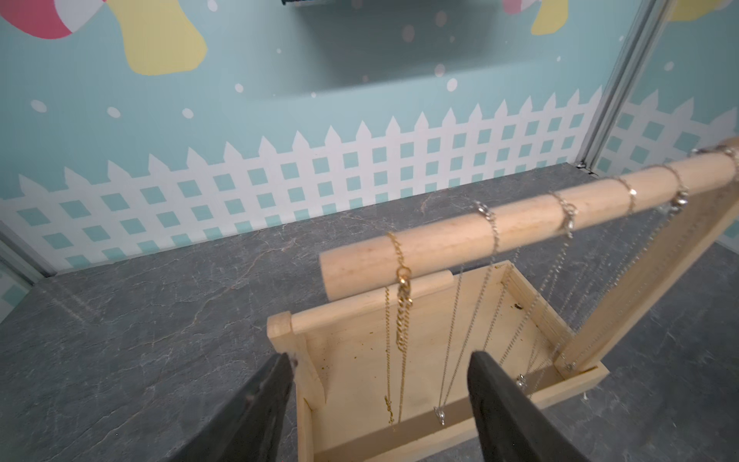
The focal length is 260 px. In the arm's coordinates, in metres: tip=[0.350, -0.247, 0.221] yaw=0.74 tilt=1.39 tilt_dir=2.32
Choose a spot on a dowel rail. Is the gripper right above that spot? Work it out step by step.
Dowel rail: at (358, 266)
Going straight down, the gripper lands: below the picture
Offset right in the picture ≈ -0.002 m
Offset up in the picture ≈ 0.020 m
Picture right, in the arm's axes = (cos(yaw), sin(yaw)) = (cos(0.74), sin(0.74)) = (0.738, 0.674)
Picture up, in the arm's axes = (-sin(yaw), cos(yaw)) = (-0.674, 0.738)
Move = offset right × picture right + offset up × picture up = -0.002 × (0.738, 0.674) + 0.020 × (-0.674, 0.738) = (-0.015, 0.013) m
Target = tip + move = (0.350, -0.247) + (-0.015, 0.013) = (0.335, -0.234) m
Length of the move = √((-0.015)² + 0.013²) = 0.01985 m
Lined up (within 0.02 m)? 0.01985 < 0.02, so yes
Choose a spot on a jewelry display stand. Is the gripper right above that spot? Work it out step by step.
Jewelry display stand: at (329, 417)
Going straight down, the gripper lands: below the picture
Offset right in the picture ≈ -0.061 m
Offset up in the picture ≈ 0.055 m
Picture right, in the arm's axes = (cos(yaw), sin(yaw)) = (cos(0.74), sin(0.74)) = (0.738, 0.674)
Picture up, in the arm's axes = (-sin(yaw), cos(yaw)) = (-0.674, 0.738)
Move = offset right × picture right + offset up × picture up = -0.061 × (0.738, 0.674) + 0.055 × (-0.674, 0.738) = (-0.082, -0.001) m
Target = tip + move = (0.350, -0.247) + (-0.082, -0.001) = (0.268, -0.248) m
Length of the move = √((-0.082)² + (-0.001)²) = 0.082 m
Lined up (within 0.02 m)? 0.082 ≥ 0.02, so no
